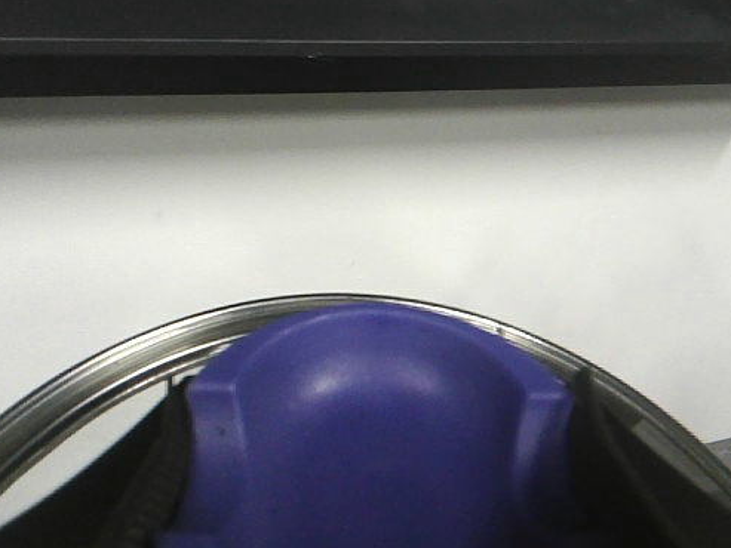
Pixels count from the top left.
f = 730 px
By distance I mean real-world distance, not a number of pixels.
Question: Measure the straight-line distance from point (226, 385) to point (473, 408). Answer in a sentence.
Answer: That's roughly 3.7 cm.

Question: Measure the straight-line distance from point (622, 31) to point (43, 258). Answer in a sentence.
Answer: That's roughly 30.3 cm.

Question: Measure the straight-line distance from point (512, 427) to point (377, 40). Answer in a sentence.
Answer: That's roughly 23.4 cm.

